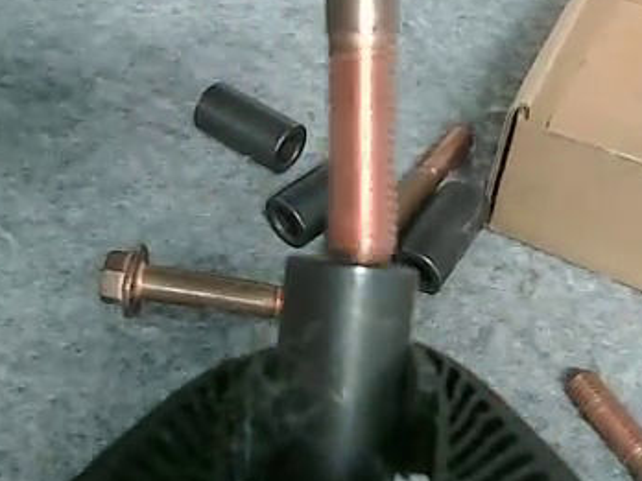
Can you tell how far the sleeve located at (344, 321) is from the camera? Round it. 0.10 metres
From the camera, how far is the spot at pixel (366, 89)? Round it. 0.11 metres
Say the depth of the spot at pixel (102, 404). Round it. 0.22 metres
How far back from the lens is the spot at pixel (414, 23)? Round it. 0.33 metres
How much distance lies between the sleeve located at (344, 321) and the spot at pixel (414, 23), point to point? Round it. 0.25 metres
